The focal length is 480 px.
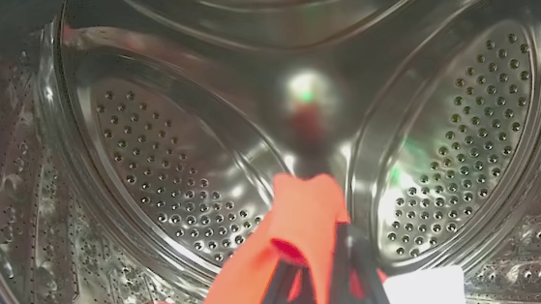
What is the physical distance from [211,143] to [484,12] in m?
0.288

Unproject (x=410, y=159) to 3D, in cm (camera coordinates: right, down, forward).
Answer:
(13.9, 0.7, 46.5)

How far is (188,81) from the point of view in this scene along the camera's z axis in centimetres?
47.5

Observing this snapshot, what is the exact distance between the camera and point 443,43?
0.414 metres

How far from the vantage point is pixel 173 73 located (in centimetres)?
47.4

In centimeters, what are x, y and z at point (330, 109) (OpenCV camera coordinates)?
(5.6, -4.0, 44.8)

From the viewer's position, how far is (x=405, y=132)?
1.496ft

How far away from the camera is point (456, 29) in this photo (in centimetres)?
40.7

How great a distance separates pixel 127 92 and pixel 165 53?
0.061m

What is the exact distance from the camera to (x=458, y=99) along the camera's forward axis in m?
0.439

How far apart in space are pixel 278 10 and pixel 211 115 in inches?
5.02

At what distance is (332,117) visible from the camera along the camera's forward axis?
451mm

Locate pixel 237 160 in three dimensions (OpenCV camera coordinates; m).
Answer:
(-0.034, 0.008, 0.498)

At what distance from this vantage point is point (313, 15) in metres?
0.414

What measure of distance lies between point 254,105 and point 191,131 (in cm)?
7.6

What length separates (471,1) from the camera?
0.392m
